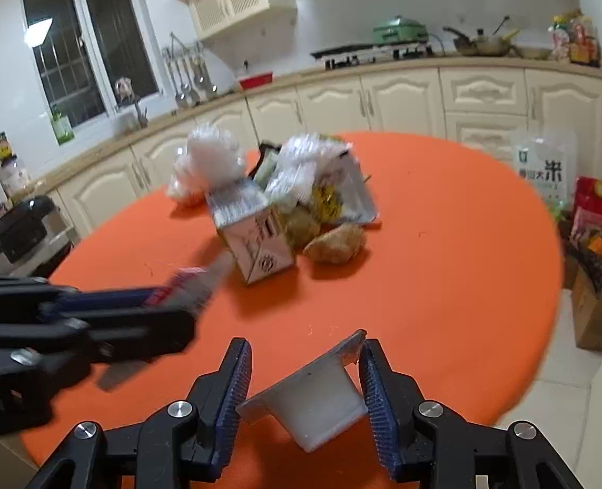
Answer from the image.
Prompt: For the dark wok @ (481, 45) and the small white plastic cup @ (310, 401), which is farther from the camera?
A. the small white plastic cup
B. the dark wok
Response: B.

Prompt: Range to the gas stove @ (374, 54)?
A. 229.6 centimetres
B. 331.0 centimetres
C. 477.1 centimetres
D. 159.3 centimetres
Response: D.

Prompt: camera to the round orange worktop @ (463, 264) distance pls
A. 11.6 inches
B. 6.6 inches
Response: B.

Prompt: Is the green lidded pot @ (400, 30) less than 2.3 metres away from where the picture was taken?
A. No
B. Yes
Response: B.

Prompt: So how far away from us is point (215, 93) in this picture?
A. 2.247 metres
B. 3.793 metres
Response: A.

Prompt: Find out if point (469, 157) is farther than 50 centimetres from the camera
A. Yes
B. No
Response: B.

